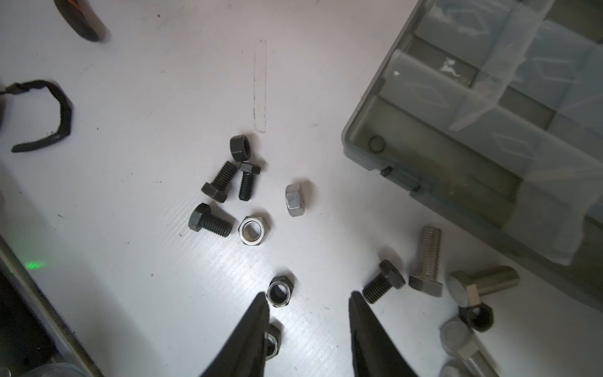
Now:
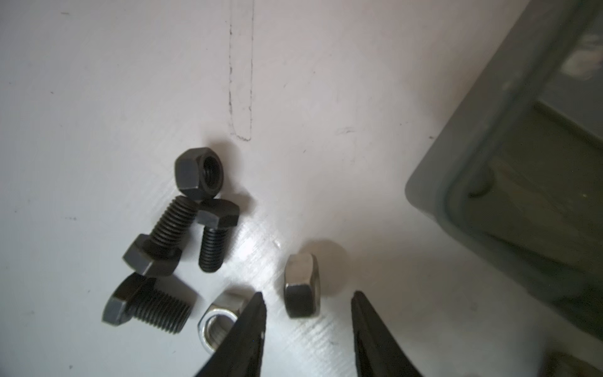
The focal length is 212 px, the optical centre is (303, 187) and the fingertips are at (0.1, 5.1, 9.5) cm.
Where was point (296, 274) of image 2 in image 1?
[290, 189]
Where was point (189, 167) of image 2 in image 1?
[237, 142]
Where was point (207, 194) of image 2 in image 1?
[244, 157]
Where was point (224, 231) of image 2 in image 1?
[253, 176]
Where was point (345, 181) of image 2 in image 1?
[315, 150]
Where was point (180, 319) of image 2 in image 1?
[227, 229]
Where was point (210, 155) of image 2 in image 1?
[245, 139]
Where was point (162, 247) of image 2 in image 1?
[221, 185]
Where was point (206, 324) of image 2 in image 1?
[244, 226]
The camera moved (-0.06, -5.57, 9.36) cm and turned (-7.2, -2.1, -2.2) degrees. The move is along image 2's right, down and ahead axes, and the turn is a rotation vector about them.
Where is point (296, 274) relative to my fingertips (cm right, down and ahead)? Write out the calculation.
Match in image 1: (290, 189)
Lens distortion: small
Corrected for the turn = (290, 189) rotated by (7.2, 2.1, 2.2) degrees = (298, 162)
Parallax in y = 162 - 274 = -112 px
Pixels from centre = 162 - 187 = -25 px
Depth = (focal length * move down - pixels from centre * move ahead) / parallax = (212 * (-5.57) - (-25) * 9.36) / (-112) = (-1180.84 - (-234)) / (-112) = -946.84 / (-112) = 8.5 cm
Right of the camera ~ -0.3 cm
Down from the camera ~ 3.3 cm
From the fingertips = (right, down, depth) - fingertips = (-0.3, 3.3, 8.5) - (0.1, 5.1, 9.5) = (-0.4, -1.8, -1.0) cm
Is that point where the fingertips would close? no
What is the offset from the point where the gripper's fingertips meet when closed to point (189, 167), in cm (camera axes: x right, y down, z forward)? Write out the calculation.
Match in image 1: (237, 142)
Lens distortion: small
Corrected for the turn = (237, 142) rotated by (7.2, 2.1, 2.2) degrees = (246, 111)
Parallax in x = 246 - 189 = 57 px
Pixels from centre = 246 - 303 = -57 px
Depth = (focal length * move right - pixels from centre * move ahead) / parallax = (212 * (-0.06) - (-57) * 9.36) / 57 = (-12.72 - (-533.52)) / 57 = 520.8 / 57 = 9.1 cm
Right of the camera = (x - centre x) * depth / focal length = (189 - 303) * 9.1 / 212 = -4.9 cm
Down from the camera = (y - centre y) * depth / focal length = (167 - 187) * 9.1 / 212 = -0.9 cm
From the fingertips = (right, down, depth) - fingertips = (-4.9, -0.9, 9.1) - (0.1, 5.1, 9.5) = (-5.0, -6.0, -0.4) cm
Is that point where the fingertips would close? no
